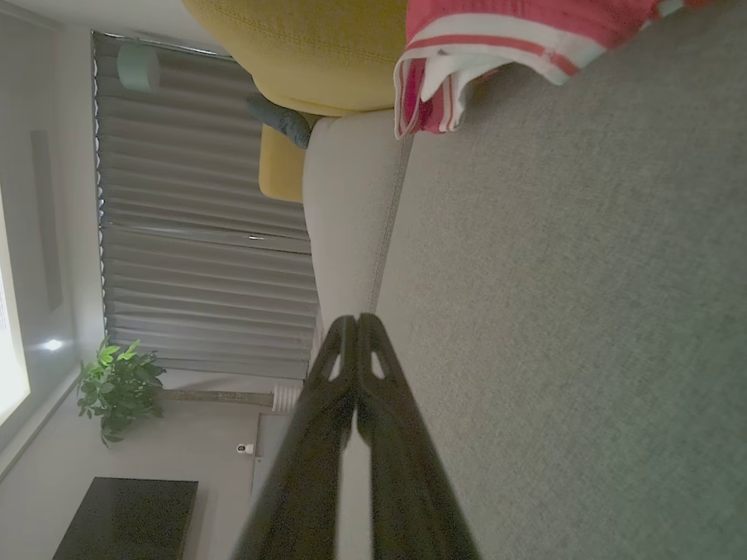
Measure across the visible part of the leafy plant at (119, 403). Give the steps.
Real span ~ 73.9 cm
Opposite edges: (117, 441), (124, 351)
Span in the image = sqrt((124 - 117)**2 + (441 - 351)**2) = 90 px
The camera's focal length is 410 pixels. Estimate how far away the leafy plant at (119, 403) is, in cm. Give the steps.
Distance = focal length * real span / span in the image = 410 * 73.9 / 90 = 336.7 cm
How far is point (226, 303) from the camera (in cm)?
406.9
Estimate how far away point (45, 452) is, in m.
3.046
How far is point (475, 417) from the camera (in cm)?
21.4
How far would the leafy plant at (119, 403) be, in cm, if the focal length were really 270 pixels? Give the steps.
Distance = focal length * real span / span in the image = 270 * 73.9 / 90 = 221.7 cm
